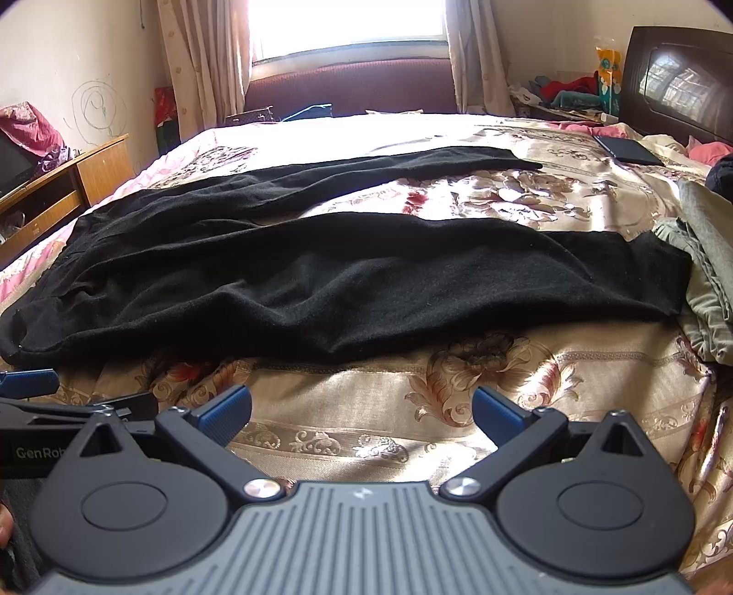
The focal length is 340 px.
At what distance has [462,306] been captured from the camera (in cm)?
22.4

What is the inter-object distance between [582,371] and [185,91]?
2507 mm

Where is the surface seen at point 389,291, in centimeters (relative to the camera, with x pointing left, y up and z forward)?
(-2.0, 1.4, 26.1)

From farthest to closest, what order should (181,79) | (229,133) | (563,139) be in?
(181,79), (229,133), (563,139)

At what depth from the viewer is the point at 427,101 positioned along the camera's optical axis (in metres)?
1.79

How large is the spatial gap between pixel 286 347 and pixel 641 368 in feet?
0.80

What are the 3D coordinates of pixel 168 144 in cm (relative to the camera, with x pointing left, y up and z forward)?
(136.7, 116.5, 191.2)

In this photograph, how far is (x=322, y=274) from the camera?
0.955 feet

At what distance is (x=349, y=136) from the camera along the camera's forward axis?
30.69 inches

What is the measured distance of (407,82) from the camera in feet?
5.75

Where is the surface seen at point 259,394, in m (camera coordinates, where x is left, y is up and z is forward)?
(0.065, -0.053, 0.204)

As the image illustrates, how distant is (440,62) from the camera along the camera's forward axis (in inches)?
65.05

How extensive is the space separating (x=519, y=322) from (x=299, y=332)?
0.15m

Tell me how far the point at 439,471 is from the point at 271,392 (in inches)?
4.40

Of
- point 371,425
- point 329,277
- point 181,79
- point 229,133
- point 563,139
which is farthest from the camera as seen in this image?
point 181,79

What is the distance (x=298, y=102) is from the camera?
1.82 m

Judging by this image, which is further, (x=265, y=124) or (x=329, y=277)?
(x=265, y=124)

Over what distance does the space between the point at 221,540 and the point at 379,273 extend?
247mm

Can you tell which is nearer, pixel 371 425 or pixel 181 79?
pixel 371 425

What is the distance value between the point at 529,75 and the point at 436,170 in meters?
1.95

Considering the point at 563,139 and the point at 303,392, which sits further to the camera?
the point at 563,139

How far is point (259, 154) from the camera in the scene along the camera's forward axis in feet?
2.37

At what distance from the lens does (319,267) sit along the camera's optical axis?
299 millimetres
